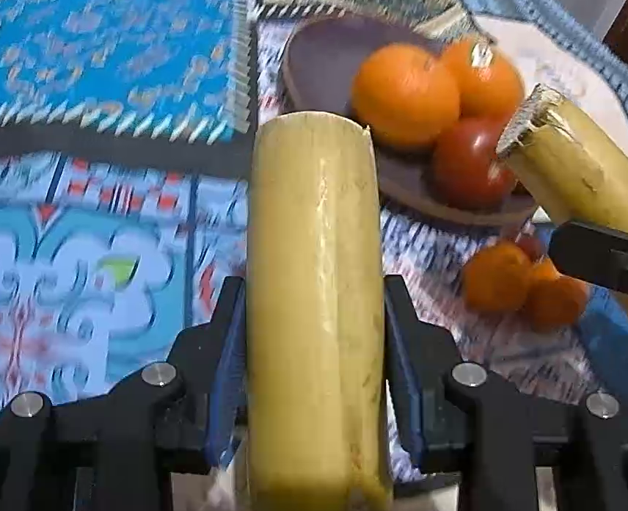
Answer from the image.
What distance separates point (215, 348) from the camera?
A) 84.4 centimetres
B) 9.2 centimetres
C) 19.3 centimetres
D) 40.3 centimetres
B) 9.2 centimetres
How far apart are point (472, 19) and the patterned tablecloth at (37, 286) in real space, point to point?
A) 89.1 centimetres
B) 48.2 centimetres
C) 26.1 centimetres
B) 48.2 centimetres
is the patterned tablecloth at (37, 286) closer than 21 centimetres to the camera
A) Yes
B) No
A) Yes
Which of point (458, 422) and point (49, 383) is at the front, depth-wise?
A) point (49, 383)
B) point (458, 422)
B) point (458, 422)
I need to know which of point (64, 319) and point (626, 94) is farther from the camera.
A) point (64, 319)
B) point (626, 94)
B) point (626, 94)
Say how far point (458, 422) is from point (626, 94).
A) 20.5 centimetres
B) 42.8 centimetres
B) 42.8 centimetres
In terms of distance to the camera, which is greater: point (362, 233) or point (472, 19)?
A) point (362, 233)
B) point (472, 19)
B) point (472, 19)
